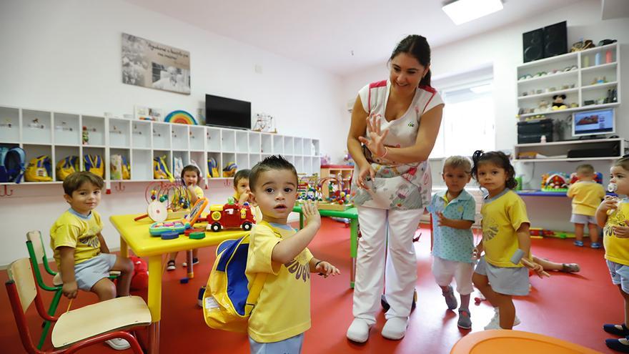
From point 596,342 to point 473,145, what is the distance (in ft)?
15.1

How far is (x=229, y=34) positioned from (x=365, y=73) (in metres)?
3.30

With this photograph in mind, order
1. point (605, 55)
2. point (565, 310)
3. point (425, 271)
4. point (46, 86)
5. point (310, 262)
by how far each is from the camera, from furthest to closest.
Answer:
point (605, 55) → point (46, 86) → point (425, 271) → point (565, 310) → point (310, 262)

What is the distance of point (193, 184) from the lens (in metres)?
2.66

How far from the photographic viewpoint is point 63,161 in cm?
343

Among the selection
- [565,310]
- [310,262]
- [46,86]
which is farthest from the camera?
[46,86]

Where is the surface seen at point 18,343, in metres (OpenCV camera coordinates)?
(-1.72, 0.97, 1.67)

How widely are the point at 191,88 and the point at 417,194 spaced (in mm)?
4325

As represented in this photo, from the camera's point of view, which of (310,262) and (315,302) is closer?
(310,262)

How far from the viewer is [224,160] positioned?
501 centimetres

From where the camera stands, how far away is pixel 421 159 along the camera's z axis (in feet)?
4.95

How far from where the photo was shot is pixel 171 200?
2.49 meters

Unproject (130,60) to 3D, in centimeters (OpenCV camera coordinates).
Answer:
(-258, -163, 403)

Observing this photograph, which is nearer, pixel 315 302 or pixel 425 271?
pixel 315 302

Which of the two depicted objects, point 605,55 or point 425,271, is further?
point 605,55

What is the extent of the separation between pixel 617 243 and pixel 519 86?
4097 mm

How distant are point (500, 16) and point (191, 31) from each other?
4990 millimetres

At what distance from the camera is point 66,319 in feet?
3.98

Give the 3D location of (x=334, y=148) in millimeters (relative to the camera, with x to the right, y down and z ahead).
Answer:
(521, -732, 7367)

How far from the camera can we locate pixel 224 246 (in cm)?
103

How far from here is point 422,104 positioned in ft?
5.03

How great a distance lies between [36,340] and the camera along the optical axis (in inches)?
66.3

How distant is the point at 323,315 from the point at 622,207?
5.84 feet
